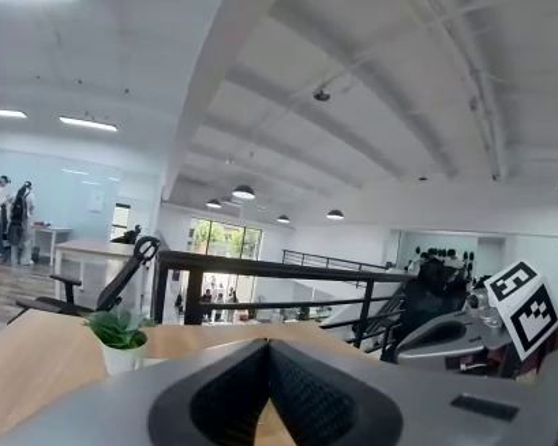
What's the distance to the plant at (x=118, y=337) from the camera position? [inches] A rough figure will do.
13 in

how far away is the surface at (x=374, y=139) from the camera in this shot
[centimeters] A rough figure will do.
457 cm

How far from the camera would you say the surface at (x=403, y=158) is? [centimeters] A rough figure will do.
505 cm

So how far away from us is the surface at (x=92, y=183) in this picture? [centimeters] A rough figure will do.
382 cm

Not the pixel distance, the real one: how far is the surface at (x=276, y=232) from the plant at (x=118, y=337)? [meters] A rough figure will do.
6.86 m

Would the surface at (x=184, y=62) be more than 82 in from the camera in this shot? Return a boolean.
true

